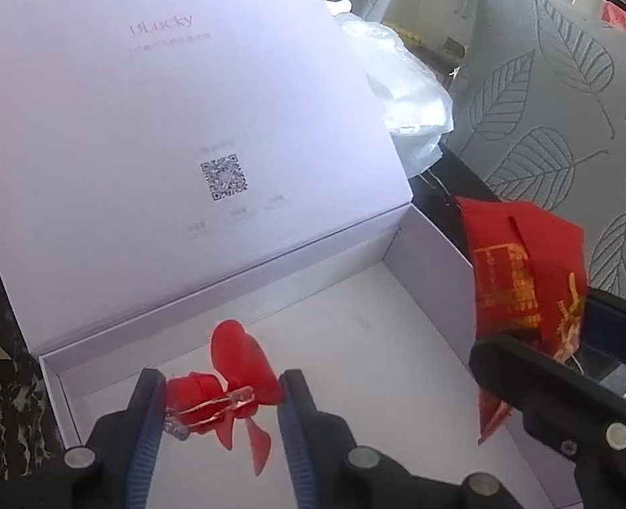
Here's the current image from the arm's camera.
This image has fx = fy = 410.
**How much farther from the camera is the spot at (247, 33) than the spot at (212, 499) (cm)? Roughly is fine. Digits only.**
3

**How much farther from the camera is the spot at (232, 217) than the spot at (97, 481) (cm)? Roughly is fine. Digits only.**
13

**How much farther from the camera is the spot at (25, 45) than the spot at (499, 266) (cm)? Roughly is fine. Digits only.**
4

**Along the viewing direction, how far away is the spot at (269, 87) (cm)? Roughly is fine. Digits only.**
20

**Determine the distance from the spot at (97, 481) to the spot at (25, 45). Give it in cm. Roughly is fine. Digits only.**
19

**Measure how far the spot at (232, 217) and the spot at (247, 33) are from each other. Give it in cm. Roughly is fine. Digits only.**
11

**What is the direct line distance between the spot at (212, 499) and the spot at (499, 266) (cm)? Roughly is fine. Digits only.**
17

